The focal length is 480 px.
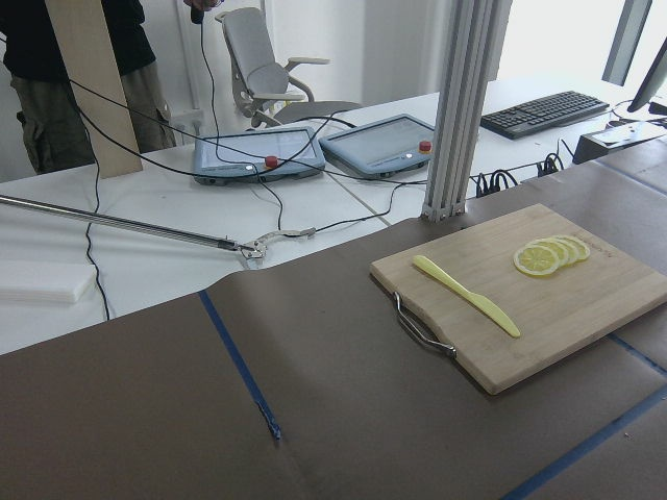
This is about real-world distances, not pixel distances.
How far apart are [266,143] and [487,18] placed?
0.663m

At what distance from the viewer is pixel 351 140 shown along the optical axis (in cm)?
119.7

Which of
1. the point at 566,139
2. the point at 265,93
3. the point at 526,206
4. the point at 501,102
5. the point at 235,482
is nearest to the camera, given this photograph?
the point at 235,482

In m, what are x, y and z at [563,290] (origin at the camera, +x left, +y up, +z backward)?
(-0.291, -0.047, -0.614)

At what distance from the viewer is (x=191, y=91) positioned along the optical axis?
2.362m

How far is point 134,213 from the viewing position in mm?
978

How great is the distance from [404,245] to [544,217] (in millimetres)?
229

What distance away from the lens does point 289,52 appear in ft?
8.324

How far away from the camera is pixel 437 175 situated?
0.717m

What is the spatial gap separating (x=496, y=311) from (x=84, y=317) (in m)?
0.602

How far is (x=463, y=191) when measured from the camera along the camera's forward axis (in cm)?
75.0

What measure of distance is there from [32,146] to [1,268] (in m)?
0.676

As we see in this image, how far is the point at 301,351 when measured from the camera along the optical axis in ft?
1.811

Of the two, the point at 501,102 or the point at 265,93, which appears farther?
the point at 265,93

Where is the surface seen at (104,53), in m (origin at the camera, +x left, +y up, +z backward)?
(0.457, 0.398, -0.965)

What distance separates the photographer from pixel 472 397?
0.503m

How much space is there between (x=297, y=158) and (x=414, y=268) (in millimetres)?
547

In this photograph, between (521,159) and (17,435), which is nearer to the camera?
(17,435)

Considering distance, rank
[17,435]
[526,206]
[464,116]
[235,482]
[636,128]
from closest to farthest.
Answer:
[235,482] → [17,435] → [464,116] → [526,206] → [636,128]

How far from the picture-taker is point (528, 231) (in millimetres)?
716

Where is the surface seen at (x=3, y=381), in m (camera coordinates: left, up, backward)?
(0.351, -0.137, -0.513)

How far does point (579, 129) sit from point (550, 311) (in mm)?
952
